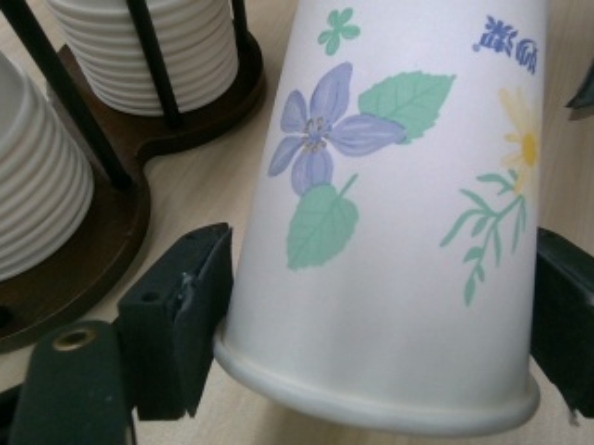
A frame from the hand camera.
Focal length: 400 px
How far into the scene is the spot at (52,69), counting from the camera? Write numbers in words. One hundred twenty-six millimetres
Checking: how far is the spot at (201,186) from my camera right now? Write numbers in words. One hundred eighty-seven millimetres
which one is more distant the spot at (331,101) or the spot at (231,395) The spot at (231,395)
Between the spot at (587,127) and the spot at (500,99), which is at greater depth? The spot at (587,127)
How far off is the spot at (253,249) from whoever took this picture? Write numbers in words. Sixty-seven millimetres
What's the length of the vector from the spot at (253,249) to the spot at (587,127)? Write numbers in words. Two hundred twenty-eight millimetres
